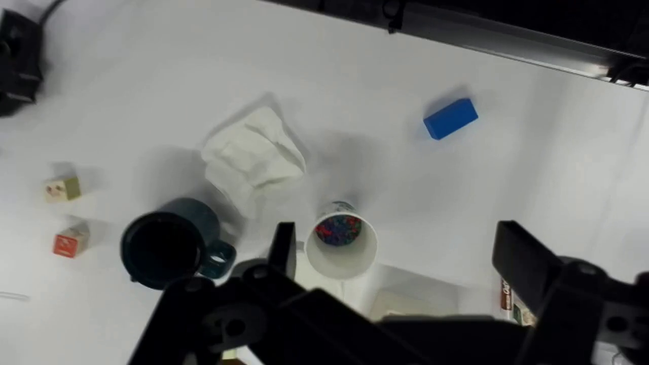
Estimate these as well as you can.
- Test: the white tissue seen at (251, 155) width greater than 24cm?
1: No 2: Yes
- 1
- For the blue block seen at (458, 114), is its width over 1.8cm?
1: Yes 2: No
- 1
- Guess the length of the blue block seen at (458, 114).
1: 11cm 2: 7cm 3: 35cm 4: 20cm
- 2
